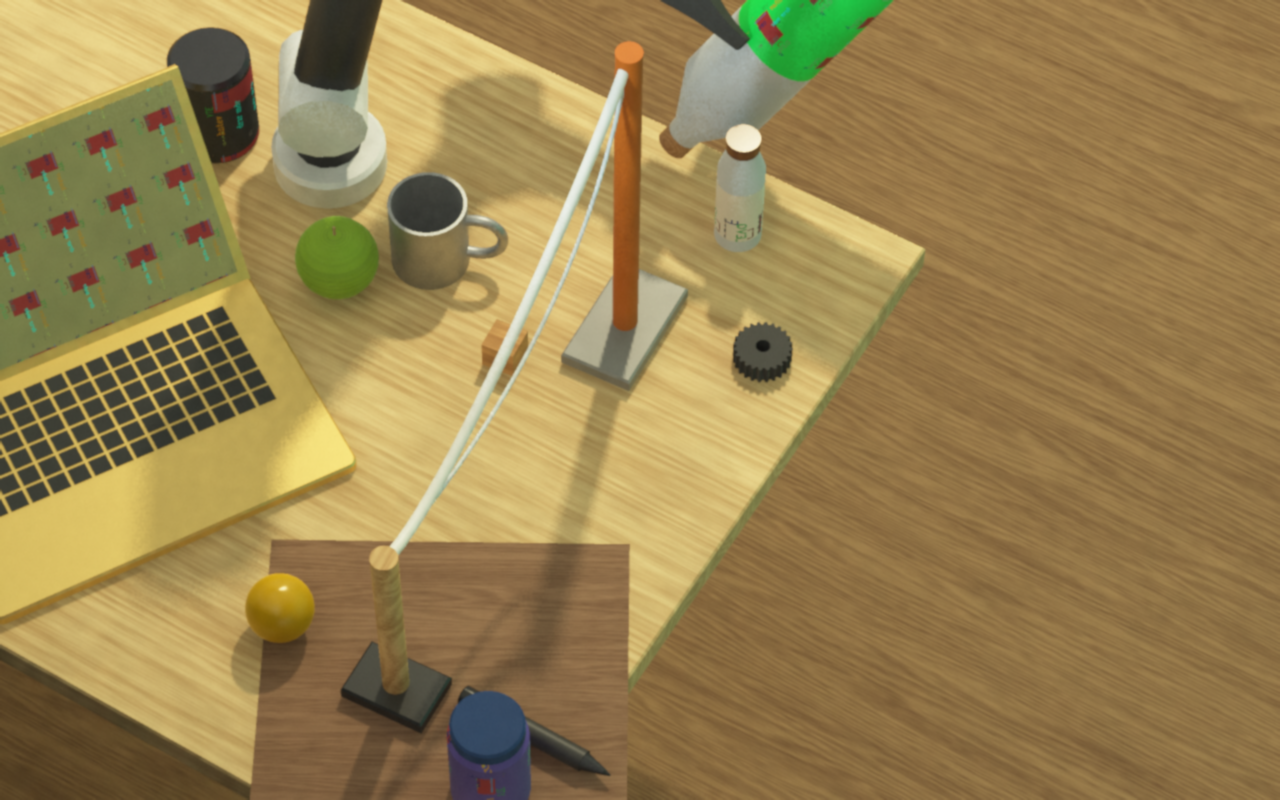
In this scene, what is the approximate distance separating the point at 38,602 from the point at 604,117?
24.46 inches

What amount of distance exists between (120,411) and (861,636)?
93.5cm

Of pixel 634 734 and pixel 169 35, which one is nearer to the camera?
pixel 169 35

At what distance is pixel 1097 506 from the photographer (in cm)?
355.3

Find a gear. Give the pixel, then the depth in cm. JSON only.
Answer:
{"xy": [762, 352], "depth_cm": 289.1}

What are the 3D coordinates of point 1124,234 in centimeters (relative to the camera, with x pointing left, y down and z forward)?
(-54.6, -18.6, 375.8)

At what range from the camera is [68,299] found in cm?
287.5

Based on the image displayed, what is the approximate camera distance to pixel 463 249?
292.9cm

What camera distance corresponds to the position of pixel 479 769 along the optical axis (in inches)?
101.47

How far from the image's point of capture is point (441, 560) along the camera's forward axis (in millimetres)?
2789

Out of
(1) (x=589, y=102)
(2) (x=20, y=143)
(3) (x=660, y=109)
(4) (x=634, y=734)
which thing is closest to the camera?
(2) (x=20, y=143)

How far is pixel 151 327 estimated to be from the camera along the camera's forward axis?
2.906 metres

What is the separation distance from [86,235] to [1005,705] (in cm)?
110.9

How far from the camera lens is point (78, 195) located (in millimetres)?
2851

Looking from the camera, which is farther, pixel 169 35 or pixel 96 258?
pixel 169 35

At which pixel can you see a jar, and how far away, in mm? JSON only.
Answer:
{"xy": [489, 749], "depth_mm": 2566}

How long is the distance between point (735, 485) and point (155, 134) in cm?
58.1

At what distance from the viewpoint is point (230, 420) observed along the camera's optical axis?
285.2cm

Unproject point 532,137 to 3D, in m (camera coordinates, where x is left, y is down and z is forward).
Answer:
(0.098, -0.240, 3.046)
